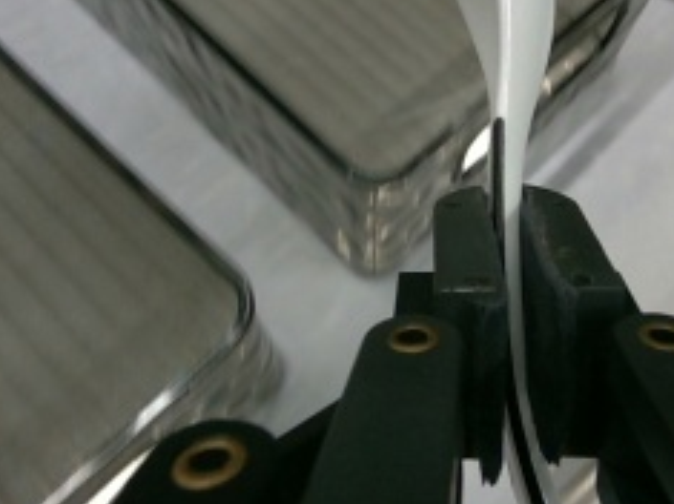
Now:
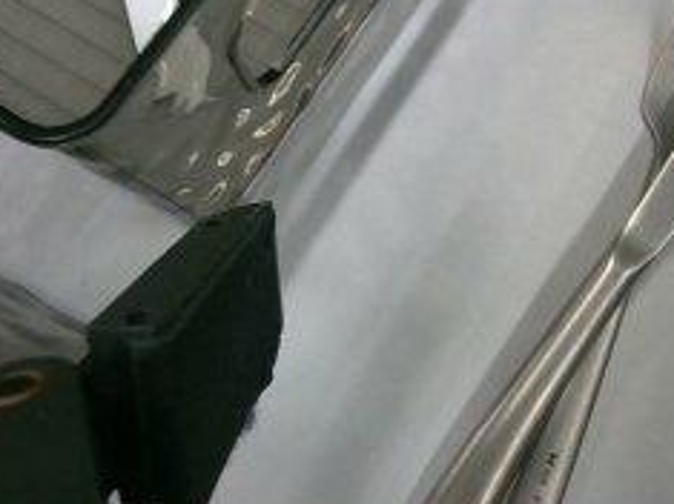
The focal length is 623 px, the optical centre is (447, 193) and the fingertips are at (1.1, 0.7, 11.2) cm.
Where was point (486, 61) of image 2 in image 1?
[607, 201]
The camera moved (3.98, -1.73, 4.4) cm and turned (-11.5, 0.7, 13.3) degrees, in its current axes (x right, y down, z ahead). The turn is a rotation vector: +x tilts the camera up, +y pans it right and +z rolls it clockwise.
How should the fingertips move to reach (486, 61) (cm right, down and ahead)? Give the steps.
In image 1: (607, 201)
Lens distortion: small
Corrected for the turn = (607, 201) rotated by (11.5, -0.7, -13.3) degrees = (585, 39)
Disparity in x = 585 - 486 = 99 px
Pixels from centre = 585 - 447 = 138 px
Depth = (focal length · move right - pixels from centre · move ahead) / disparity = (623 · 3.98 - 138 · 4.4) / 99 = (2479.54 - 607.2) / 99 = 1872.34 / 99 = 18.9 cm
Right of the camera = (x - centre x) · depth / focal length = (486 - 447) · 18.9 / 623 = 1.2 cm
Down from the camera = (y - centre y) · depth / focal length = (61 - 193) · 18.9 / 623 = -4.0 cm
Offset = (right, down, depth) - fingertips = (1.2, -4.0, 18.9) - (1.1, 0.7, 11.2) = (0.1, -4.7, 7.7) cm
Between the fingers? no
